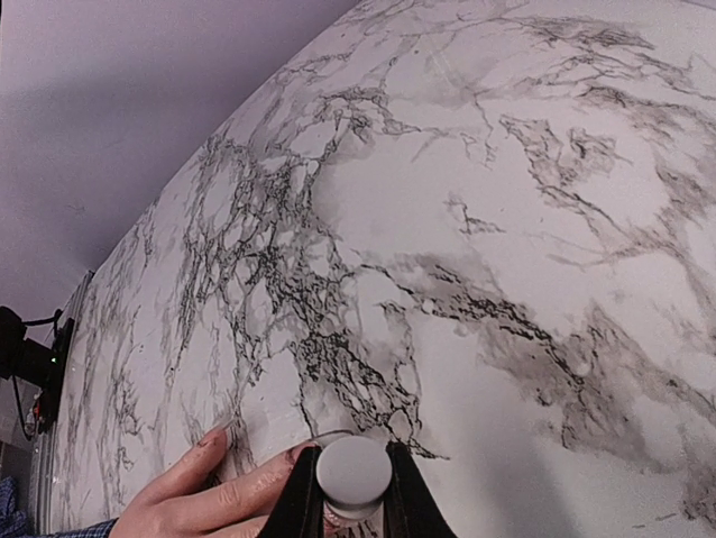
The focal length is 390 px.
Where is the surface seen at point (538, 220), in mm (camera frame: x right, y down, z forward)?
(72, -19, 142)

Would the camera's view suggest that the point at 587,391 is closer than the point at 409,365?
Yes

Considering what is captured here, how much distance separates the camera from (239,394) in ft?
0.63

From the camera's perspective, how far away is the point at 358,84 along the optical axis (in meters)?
0.30

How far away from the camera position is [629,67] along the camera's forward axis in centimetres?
14.7

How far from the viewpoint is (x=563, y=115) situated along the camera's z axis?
159mm

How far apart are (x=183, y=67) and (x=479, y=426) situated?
0.57 m

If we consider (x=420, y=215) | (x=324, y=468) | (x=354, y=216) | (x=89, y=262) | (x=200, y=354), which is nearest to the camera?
(x=324, y=468)

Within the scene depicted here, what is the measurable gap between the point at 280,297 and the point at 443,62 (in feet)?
0.64

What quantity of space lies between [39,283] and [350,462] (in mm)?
818

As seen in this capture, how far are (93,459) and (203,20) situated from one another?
555 millimetres

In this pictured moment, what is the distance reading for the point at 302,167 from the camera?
10.89 inches

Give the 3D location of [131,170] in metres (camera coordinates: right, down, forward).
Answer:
(-0.362, -0.159, 0.535)

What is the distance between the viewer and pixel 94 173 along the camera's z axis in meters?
0.52

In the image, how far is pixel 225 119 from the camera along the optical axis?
0.54m

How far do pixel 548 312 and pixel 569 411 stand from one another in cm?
3.5

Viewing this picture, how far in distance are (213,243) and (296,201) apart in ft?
0.31

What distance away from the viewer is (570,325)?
0.379ft

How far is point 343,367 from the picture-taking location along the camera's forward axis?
162 mm

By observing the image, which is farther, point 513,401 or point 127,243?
point 127,243

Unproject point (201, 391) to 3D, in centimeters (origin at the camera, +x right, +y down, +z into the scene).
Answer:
(-9.4, 7.4, 21.2)

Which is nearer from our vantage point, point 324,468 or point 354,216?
point 324,468

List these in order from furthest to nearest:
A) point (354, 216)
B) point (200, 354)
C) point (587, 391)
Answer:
point (200, 354)
point (354, 216)
point (587, 391)
